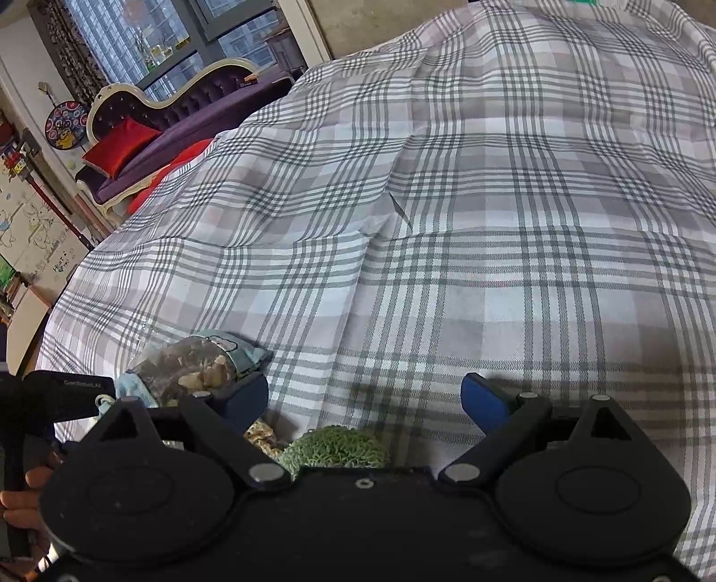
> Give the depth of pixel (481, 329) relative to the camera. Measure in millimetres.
179 mm, roughly.
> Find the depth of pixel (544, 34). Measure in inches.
I'd say 11 in.
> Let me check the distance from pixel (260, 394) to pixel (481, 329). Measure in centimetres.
Approximately 12 cm.
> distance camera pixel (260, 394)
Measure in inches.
Pixel (260, 394) sits about 5 in away.
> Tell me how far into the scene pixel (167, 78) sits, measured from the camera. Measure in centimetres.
Its depth is about 151 cm.
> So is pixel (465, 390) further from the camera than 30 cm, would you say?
no
